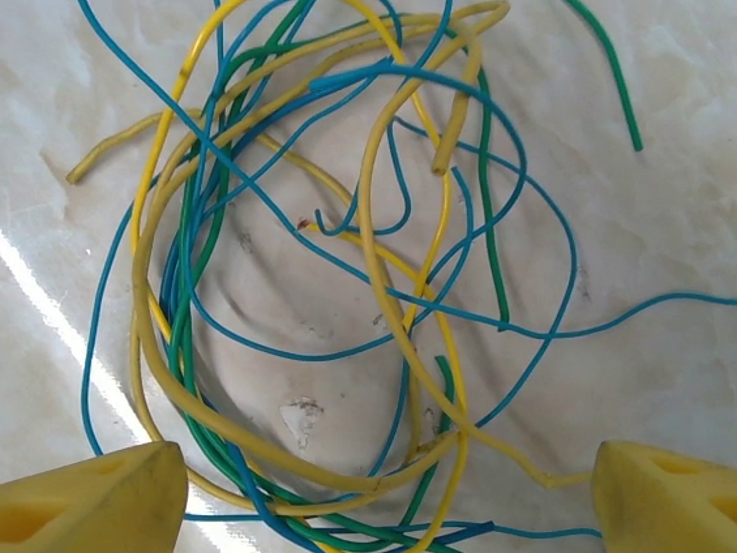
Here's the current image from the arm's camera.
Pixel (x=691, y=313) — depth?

about 19.6 centimeters

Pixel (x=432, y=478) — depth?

about 18.2 centimeters

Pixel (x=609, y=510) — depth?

about 8.7 centimeters

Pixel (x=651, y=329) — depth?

about 19.3 centimeters

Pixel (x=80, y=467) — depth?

about 8.2 centimeters

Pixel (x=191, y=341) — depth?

about 17.2 centimeters

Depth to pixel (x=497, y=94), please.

about 19.1 centimeters

